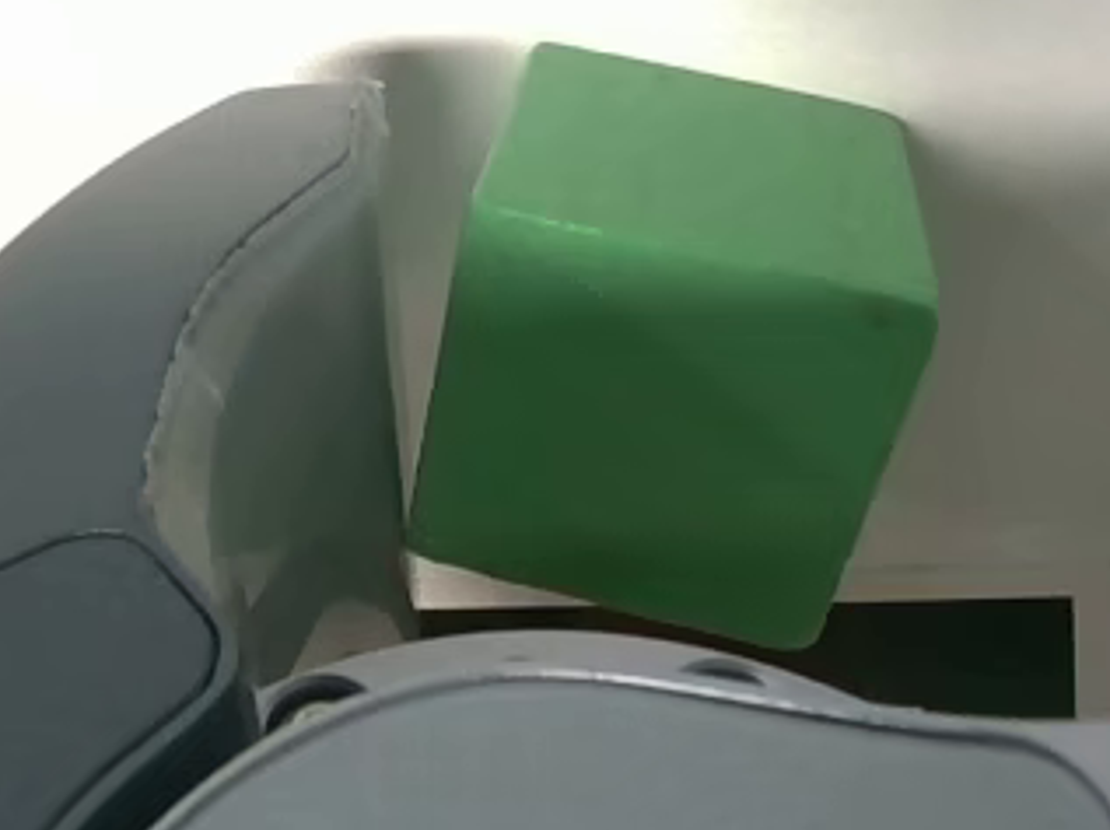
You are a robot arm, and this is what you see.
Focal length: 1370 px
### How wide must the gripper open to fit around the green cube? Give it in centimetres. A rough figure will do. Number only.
4

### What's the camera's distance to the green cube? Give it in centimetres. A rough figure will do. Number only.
11

